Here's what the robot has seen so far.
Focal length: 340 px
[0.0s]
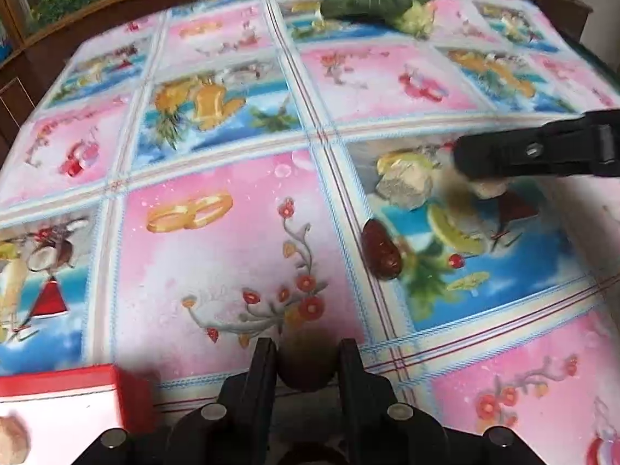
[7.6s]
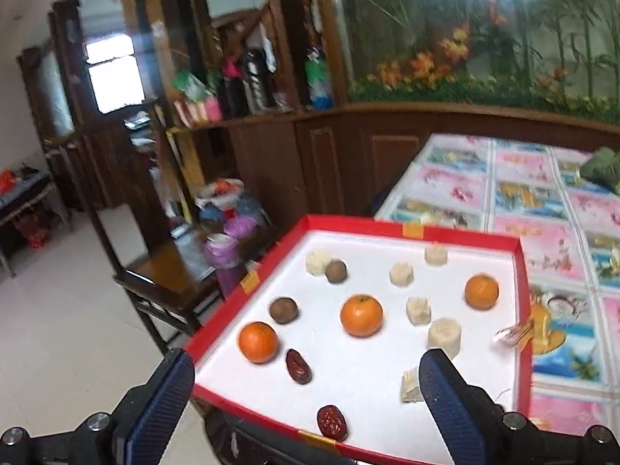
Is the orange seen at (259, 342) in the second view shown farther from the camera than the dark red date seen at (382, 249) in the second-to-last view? Yes.
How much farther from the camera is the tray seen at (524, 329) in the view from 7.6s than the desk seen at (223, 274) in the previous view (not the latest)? 4.8 centimeters.
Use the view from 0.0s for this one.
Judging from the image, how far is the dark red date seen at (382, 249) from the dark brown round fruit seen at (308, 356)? 6.6 centimeters.
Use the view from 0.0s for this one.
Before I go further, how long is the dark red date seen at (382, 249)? 3.0 centimeters.
